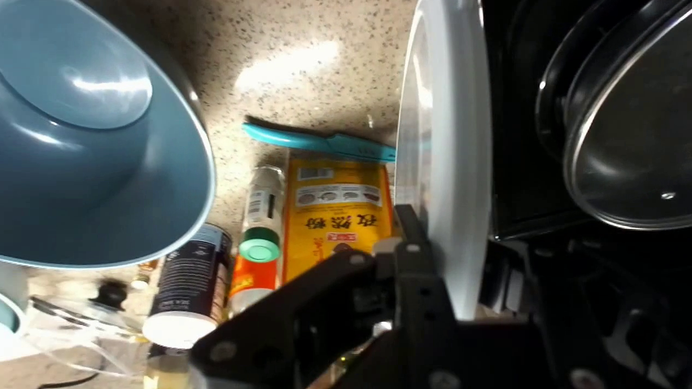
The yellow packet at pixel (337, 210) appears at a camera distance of 43 centimetres.
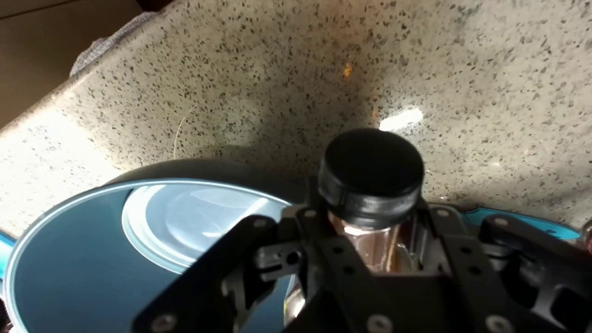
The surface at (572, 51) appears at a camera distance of 24 centimetres.
